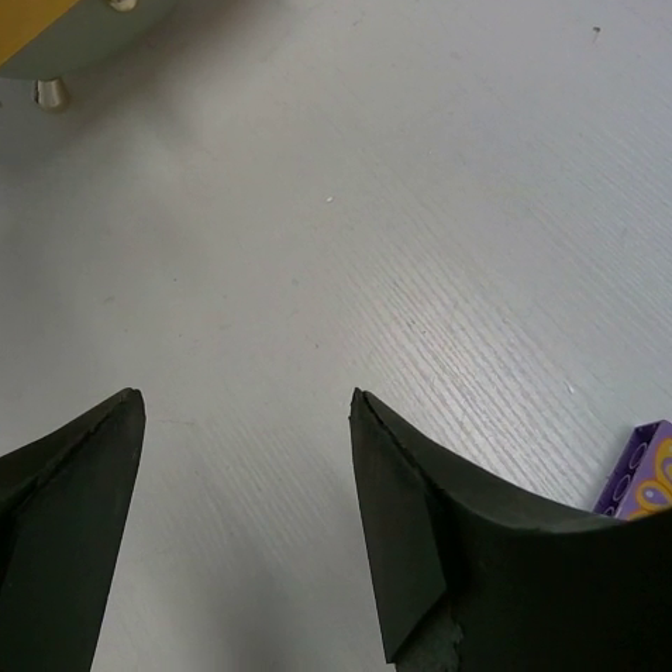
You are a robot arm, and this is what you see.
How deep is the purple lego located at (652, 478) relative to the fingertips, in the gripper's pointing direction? 0.7 inches
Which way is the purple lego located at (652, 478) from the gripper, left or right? right
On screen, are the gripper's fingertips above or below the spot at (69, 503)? above
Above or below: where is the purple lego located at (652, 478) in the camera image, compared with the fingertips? below
